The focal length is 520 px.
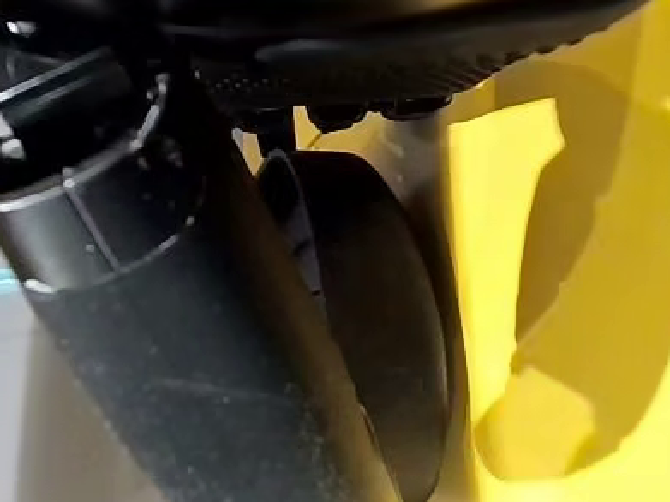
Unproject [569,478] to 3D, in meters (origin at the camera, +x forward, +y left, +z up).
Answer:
(0.123, -0.053, -0.052)

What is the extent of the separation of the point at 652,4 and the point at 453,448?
0.124 m

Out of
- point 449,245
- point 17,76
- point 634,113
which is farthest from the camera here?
point 449,245

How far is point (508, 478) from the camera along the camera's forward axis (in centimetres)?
14.2

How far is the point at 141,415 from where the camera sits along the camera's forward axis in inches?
2.36

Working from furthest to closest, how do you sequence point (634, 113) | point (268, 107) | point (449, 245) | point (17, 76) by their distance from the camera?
point (449, 245)
point (634, 113)
point (268, 107)
point (17, 76)

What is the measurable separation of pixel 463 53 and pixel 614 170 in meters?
0.063

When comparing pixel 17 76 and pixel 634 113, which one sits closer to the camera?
pixel 17 76

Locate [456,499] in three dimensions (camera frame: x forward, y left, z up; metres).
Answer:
(0.163, -0.037, -0.076)

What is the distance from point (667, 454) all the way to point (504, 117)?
0.269 ft

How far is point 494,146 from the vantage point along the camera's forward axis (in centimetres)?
14.2

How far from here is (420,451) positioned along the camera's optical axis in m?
0.149

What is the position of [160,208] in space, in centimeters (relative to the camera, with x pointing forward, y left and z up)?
(5.2, 1.8, 0.4)

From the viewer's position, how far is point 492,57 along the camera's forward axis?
0.067 meters

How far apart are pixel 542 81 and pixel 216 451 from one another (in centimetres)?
11.0

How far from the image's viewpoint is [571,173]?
120mm

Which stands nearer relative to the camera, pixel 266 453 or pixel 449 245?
pixel 266 453

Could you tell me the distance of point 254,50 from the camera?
0.184 feet

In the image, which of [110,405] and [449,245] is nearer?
[110,405]

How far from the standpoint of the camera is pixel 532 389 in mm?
133

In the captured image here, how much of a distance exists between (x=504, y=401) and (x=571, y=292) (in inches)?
1.48

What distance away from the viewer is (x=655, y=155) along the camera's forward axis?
0.103 metres
